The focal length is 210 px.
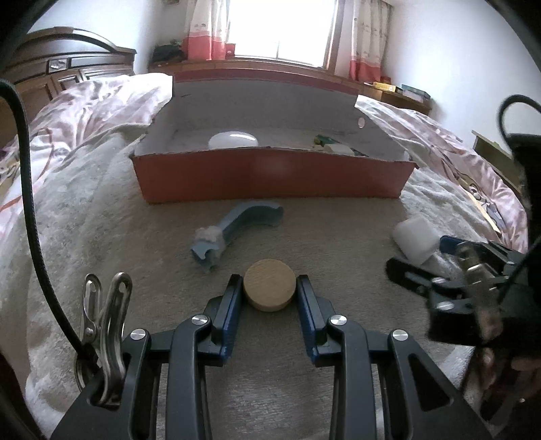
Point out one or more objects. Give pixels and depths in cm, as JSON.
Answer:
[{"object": "red cardboard box", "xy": [270, 176], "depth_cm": 16.2}, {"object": "blanket-covered bed", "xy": [101, 203], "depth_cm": 14.3}]

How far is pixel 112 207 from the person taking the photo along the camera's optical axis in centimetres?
14.6

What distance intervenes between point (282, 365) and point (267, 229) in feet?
0.319

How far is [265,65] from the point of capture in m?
1.786

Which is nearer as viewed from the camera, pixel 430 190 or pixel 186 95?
pixel 186 95

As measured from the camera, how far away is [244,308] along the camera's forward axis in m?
0.117

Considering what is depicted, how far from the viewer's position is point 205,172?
0.486ft

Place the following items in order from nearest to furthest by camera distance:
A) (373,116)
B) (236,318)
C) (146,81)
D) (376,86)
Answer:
1. (236,318)
2. (373,116)
3. (146,81)
4. (376,86)

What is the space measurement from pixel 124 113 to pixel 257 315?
0.464 m

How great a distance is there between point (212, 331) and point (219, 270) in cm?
6.1

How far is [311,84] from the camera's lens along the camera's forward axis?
0.242 meters

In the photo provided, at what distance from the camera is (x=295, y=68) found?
72.71 inches

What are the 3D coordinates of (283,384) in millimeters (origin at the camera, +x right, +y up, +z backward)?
(7, -84, -89)

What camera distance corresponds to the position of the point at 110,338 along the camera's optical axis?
52 mm

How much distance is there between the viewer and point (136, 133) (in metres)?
0.243

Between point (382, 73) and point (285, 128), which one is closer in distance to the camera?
point (285, 128)

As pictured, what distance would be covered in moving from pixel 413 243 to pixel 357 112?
0.231 m

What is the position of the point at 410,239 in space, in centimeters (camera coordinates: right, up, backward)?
(12.1, -1.0, -15.1)
